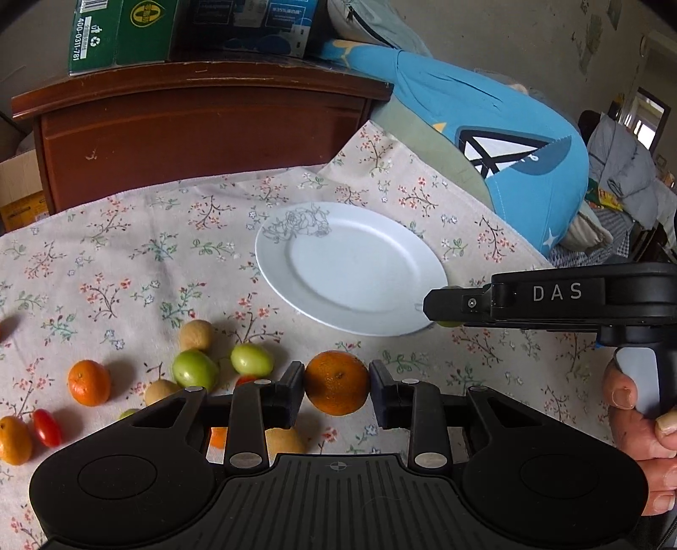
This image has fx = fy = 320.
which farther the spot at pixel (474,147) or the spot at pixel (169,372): The spot at pixel (474,147)
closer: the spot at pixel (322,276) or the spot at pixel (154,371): The spot at pixel (154,371)
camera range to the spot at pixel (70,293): 21.3 centimetres
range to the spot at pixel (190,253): 28.5 centimetres
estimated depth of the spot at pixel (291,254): 31.5 centimetres
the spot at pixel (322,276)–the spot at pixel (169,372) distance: 16.6 centimetres
